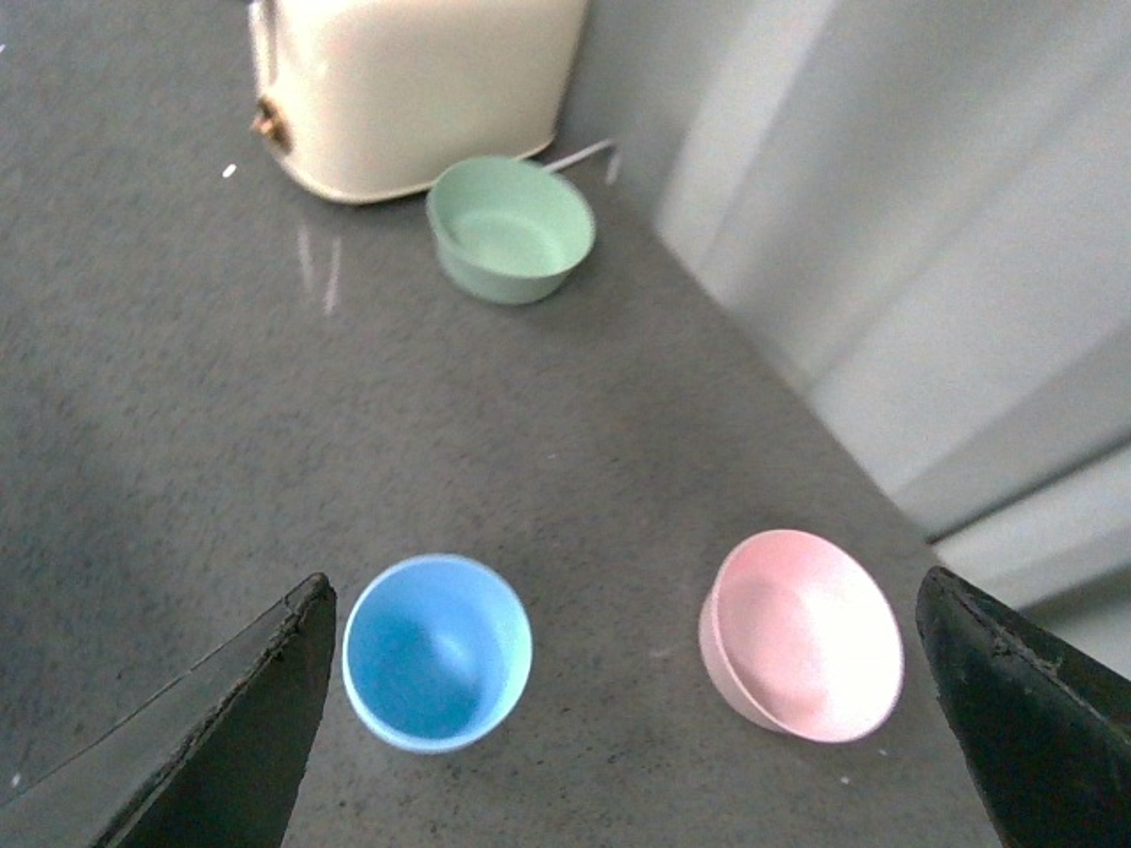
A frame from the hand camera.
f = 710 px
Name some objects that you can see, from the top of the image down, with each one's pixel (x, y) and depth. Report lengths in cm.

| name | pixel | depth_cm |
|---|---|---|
| green cup | [508, 230] | 56.1 |
| pink cup | [797, 638] | 44.6 |
| blue cup | [437, 654] | 34.3 |

